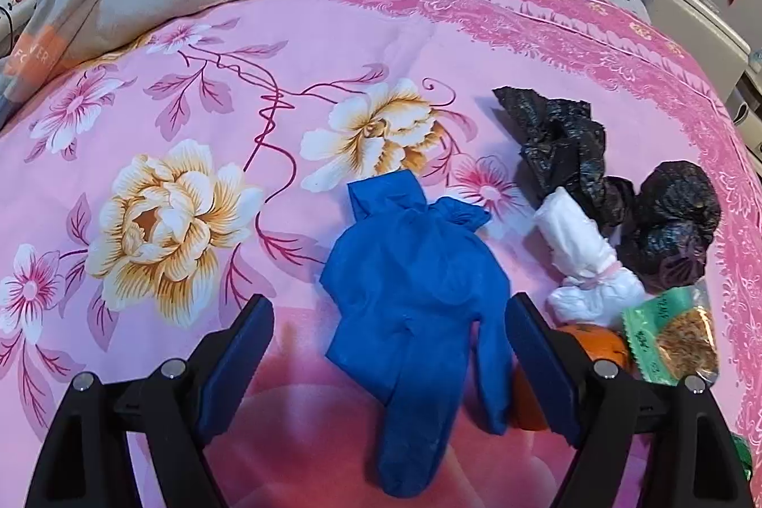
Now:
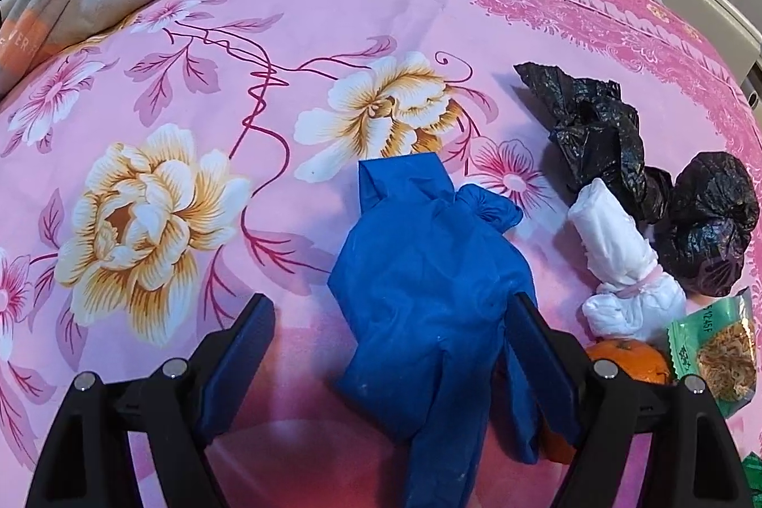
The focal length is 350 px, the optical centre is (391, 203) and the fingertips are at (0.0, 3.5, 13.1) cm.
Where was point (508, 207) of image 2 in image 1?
[477, 212]
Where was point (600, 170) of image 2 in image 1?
[564, 181]
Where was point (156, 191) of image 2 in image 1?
[179, 197]
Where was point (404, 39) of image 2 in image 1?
[395, 66]
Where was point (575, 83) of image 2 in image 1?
[549, 103]
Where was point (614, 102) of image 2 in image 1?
[584, 120]
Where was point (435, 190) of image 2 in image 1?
[410, 203]
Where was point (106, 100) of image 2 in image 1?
[127, 115]
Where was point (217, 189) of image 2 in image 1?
[233, 197]
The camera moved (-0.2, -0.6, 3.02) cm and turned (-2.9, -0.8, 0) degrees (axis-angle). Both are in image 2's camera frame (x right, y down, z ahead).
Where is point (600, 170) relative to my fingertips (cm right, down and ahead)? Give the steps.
Match in image 1: (564, 181)
Lens distortion: too large to triangulate
Depth by eye ≈ 14.7 cm
Right of the camera ≈ 10.2 cm
Down from the camera ≈ -1.6 cm
From the fingertips = (right, down, depth) − fingertips = (10.2, -1.6, 14.7) − (0.0, 3.5, 13.1) = (10.2, -5.1, 1.6) cm
Would the fingertips close on that exact spot? no
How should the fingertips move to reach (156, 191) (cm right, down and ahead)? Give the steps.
Match in image 1: (179, 197)
Lens distortion: too large to triangulate
Depth by eye ≈ 14.6 cm
Right of the camera ≈ -11.8 cm
Down from the camera ≈ -0.6 cm
From the fingertips = (right, down, depth) − fingertips = (-11.8, -0.6, 14.6) − (0.0, 3.5, 13.1) = (-11.8, -4.1, 1.5) cm
Would the fingertips close on that exact spot? no
